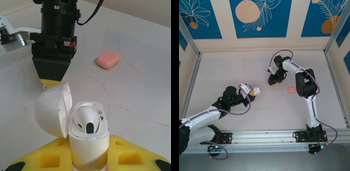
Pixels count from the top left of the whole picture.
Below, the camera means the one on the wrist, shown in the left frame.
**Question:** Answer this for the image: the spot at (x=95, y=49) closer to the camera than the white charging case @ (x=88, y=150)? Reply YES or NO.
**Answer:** NO.

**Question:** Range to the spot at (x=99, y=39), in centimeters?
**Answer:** Roughly 46.6 cm.

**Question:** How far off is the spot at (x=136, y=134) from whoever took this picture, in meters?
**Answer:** Roughly 0.258 m.

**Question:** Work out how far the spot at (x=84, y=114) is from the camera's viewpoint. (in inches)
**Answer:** Roughly 2.9 in.

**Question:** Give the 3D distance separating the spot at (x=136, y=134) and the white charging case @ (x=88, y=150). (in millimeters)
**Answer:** Roughly 215 mm.

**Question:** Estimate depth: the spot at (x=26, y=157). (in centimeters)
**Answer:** Roughly 6.5 cm.

